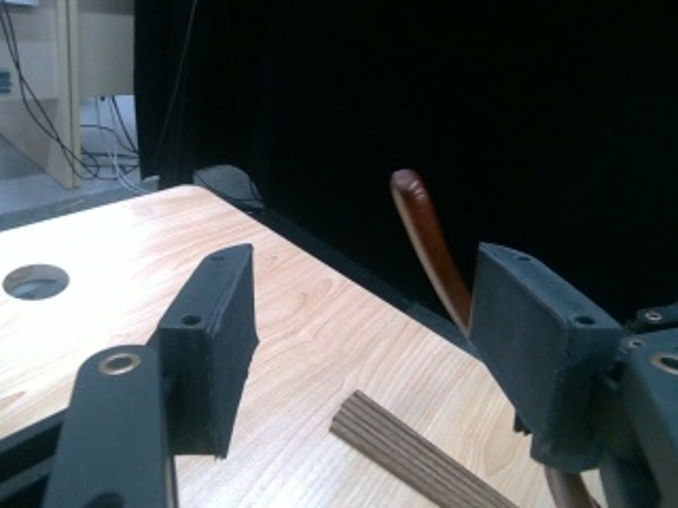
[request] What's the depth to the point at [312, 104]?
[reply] 138 cm
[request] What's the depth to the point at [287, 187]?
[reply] 154 cm
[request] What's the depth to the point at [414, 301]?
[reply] 137 cm
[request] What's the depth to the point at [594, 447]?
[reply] 8 cm
